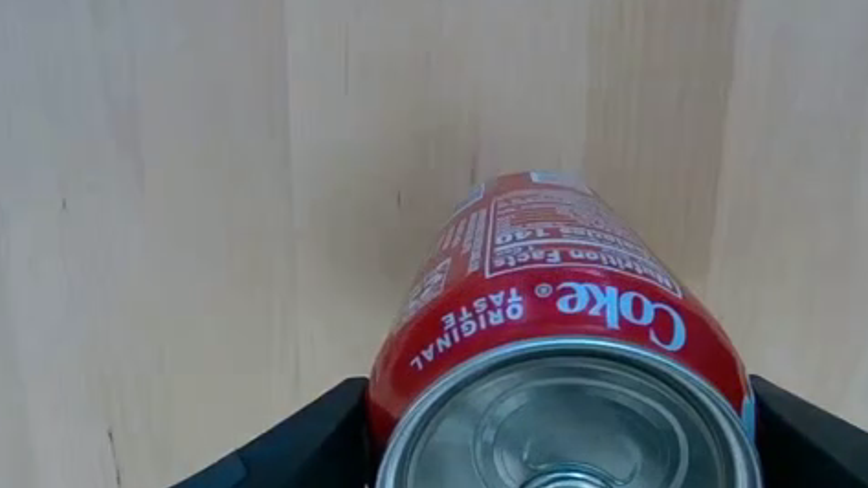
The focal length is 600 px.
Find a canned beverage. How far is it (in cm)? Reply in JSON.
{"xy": [560, 400], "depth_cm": 8.1}
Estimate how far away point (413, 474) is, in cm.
8.3
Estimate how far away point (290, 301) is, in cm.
19.8
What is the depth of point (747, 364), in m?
0.21
